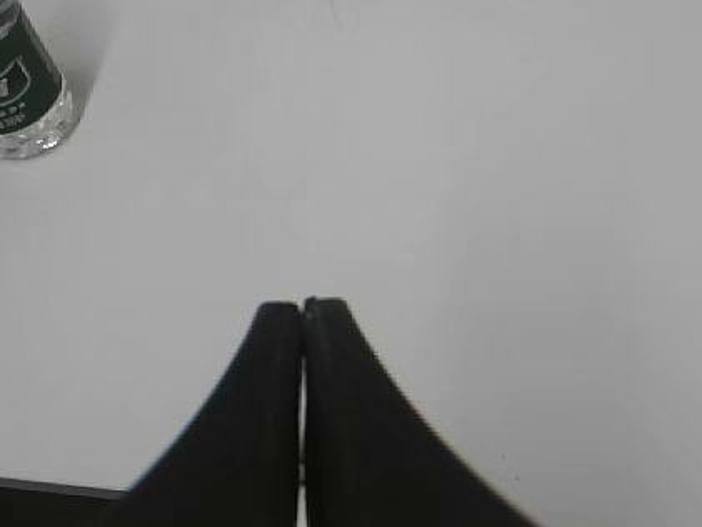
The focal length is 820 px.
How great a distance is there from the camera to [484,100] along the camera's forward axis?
43.1 centimetres

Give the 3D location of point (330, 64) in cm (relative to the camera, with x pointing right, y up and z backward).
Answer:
(-1.1, 11.3, -45.5)

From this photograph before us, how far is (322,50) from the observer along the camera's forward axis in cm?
46.1

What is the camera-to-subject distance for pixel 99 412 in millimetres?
358

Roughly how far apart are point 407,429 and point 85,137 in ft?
1.30

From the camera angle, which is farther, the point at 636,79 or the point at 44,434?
the point at 636,79

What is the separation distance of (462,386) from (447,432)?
2.1 centimetres

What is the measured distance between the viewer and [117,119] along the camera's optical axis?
17.61 inches

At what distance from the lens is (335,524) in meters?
0.07

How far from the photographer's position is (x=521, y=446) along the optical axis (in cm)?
33.6

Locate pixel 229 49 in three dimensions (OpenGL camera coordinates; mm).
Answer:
(-71, 125, -469)

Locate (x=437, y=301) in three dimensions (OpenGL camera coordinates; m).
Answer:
(0.039, -0.017, -0.372)

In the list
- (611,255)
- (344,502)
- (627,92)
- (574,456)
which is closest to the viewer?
(344,502)

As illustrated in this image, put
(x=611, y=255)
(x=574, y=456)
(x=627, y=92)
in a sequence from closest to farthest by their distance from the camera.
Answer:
(x=574, y=456) → (x=611, y=255) → (x=627, y=92)

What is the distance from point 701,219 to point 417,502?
0.35 m

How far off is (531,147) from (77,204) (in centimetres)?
23.4

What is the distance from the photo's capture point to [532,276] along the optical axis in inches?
14.76

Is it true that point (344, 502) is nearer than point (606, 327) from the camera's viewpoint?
Yes

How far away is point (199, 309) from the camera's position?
38.0cm

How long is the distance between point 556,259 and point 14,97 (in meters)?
0.27

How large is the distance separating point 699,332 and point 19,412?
29.3 centimetres

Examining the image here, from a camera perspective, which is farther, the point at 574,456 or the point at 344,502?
the point at 574,456

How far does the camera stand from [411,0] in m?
0.48
